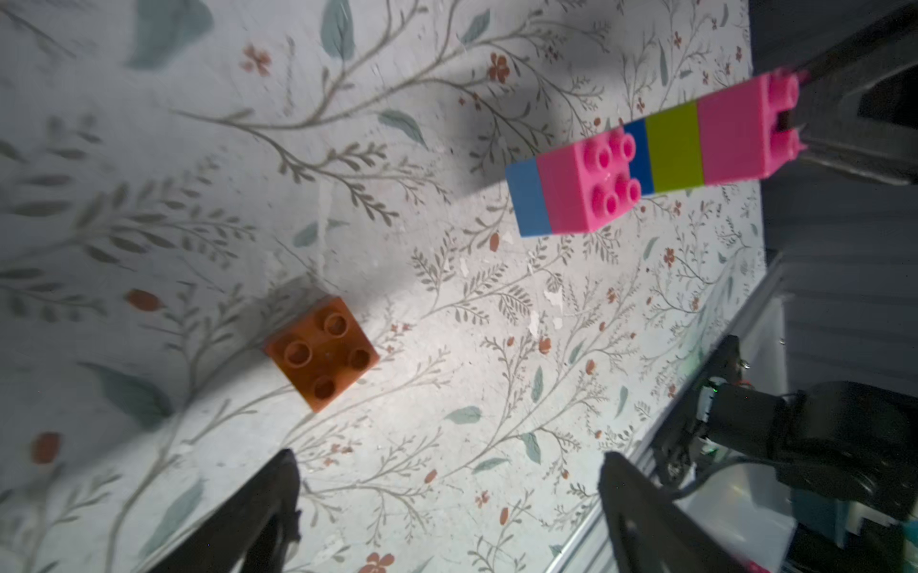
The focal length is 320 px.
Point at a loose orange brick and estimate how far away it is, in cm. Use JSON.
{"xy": [322, 354], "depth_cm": 12.6}
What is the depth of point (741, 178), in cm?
11.9
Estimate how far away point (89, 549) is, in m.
0.11
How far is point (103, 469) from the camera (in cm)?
10.9
